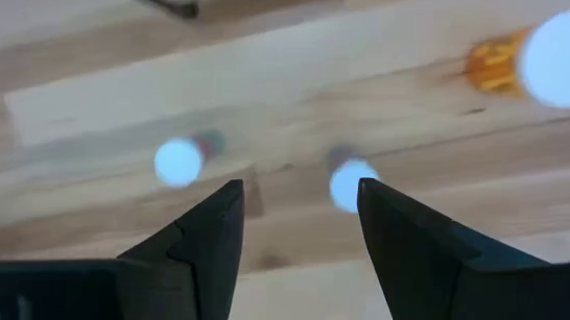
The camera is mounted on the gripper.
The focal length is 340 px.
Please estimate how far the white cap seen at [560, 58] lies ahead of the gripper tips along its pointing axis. 6.1 centimeters
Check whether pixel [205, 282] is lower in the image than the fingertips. Yes
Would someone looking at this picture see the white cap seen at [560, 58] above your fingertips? Yes
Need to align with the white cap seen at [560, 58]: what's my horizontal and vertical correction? Right 12.4 centimeters, up 3.6 centimeters
